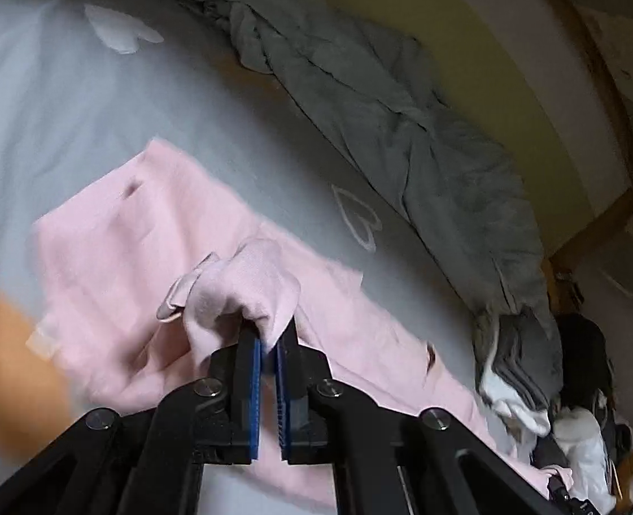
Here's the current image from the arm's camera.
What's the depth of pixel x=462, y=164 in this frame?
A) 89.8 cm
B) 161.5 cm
A) 89.8 cm

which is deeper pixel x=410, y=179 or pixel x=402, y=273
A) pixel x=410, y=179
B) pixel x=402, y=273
A) pixel x=410, y=179

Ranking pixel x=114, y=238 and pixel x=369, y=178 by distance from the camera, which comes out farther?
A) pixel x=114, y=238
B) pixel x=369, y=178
B) pixel x=369, y=178

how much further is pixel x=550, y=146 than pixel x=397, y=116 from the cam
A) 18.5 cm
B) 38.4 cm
B) 38.4 cm

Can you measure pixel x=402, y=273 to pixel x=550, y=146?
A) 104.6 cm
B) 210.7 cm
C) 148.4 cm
A) 104.6 cm

